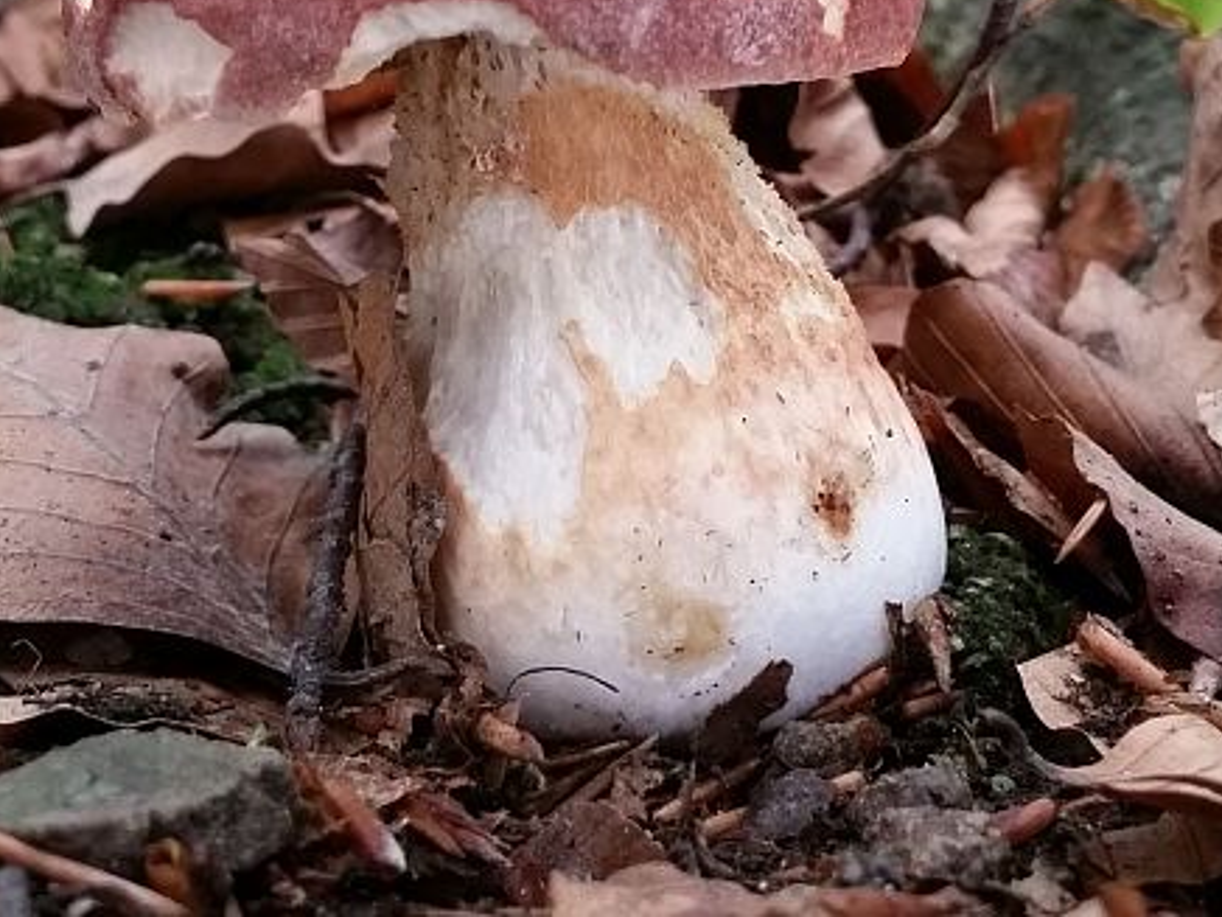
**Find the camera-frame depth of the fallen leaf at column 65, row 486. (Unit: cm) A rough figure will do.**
37

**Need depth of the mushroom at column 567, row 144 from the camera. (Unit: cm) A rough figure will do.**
35

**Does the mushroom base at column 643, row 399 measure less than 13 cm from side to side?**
yes

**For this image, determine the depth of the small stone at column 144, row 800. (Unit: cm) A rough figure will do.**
28

